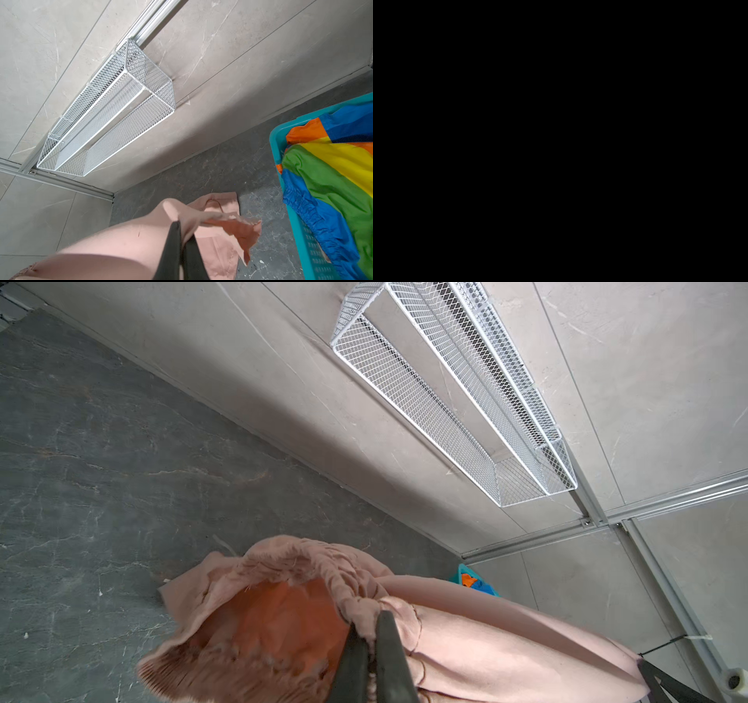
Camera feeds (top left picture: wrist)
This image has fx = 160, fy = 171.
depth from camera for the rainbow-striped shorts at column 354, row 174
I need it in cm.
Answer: 26 cm.
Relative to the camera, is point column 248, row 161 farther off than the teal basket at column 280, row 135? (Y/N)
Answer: Y.
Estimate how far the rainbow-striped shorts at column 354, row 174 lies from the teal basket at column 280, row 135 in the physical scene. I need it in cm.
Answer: 14 cm.
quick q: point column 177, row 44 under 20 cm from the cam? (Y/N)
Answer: N.
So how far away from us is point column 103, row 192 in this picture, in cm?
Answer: 90 cm.
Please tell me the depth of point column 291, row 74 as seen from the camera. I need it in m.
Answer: 0.43 m.
